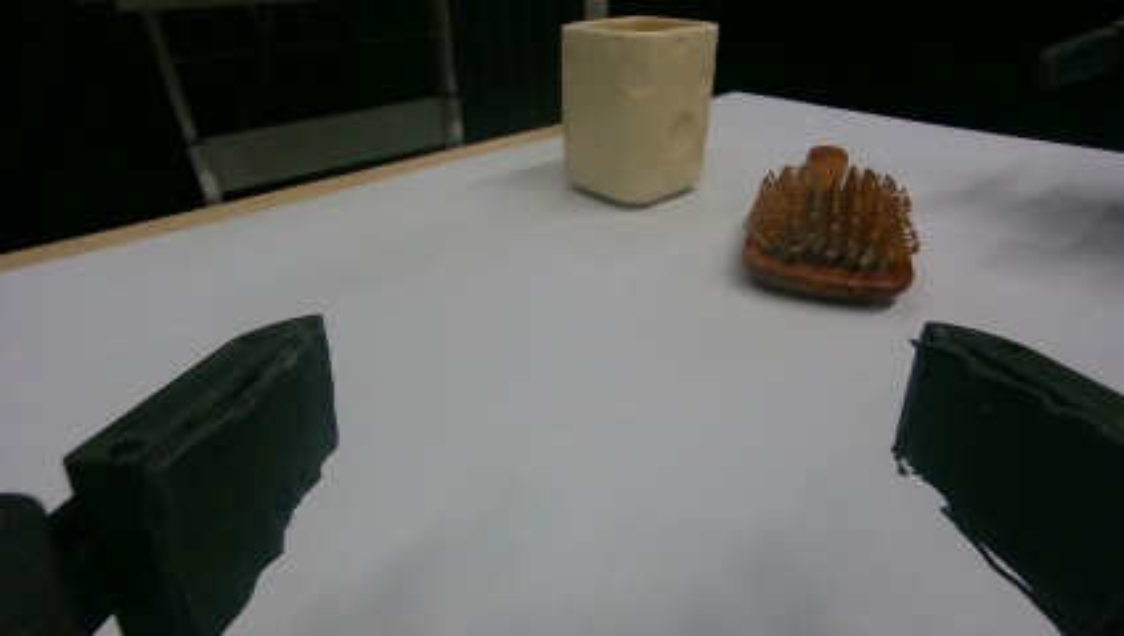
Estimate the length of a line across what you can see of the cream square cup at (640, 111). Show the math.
True span ≈ 9.9 cm
Edge pixels: (563, 111), (709, 111)
Span in the image = 709 − 563 = 146 px
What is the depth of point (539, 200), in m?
0.418
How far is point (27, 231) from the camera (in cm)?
139.2
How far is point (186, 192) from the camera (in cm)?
156.4
